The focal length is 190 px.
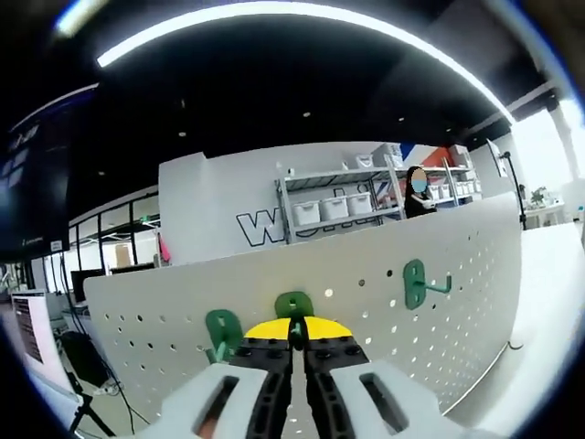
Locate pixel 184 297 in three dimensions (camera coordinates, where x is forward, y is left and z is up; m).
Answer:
(0.115, 0.078, -0.050)

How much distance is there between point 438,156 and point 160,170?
5.45m

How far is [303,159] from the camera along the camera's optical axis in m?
2.82

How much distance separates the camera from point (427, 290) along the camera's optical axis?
0.14 m

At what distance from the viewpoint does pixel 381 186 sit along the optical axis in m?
2.84

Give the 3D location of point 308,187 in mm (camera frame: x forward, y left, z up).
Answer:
(2630, -193, 529)

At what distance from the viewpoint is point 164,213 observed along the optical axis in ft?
7.48

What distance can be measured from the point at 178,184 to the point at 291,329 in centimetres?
291.4

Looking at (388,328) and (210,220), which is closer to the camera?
(388,328)

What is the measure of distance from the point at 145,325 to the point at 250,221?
8.372 ft

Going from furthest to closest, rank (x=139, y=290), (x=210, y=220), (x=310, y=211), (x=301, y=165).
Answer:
(x=301, y=165) > (x=210, y=220) > (x=310, y=211) > (x=139, y=290)

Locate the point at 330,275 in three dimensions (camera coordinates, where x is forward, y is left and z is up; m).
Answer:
(0.128, -0.025, -0.034)

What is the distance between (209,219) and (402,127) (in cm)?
348.3

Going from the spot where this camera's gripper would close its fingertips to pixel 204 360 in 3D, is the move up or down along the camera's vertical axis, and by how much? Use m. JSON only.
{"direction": "down", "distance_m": 0.053}

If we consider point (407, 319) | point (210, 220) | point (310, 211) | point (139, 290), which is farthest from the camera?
point (210, 220)

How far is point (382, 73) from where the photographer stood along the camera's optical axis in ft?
5.29

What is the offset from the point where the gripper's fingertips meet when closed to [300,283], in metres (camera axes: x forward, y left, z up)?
(0.001, -0.006, 0.012)

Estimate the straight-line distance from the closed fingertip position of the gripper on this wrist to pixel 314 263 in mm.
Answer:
30

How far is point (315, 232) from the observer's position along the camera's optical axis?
2749mm

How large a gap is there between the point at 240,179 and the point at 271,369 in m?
2.79

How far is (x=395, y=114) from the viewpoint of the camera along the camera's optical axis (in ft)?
7.86

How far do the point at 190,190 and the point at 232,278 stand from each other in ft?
9.05

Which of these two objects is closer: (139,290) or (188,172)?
(139,290)

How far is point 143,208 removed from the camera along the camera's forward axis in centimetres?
280.2

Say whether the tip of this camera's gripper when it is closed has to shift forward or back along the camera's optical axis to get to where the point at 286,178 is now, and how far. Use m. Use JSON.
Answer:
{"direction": "forward", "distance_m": 1.989}

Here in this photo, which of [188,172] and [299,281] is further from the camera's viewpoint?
[188,172]

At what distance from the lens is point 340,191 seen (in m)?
2.85
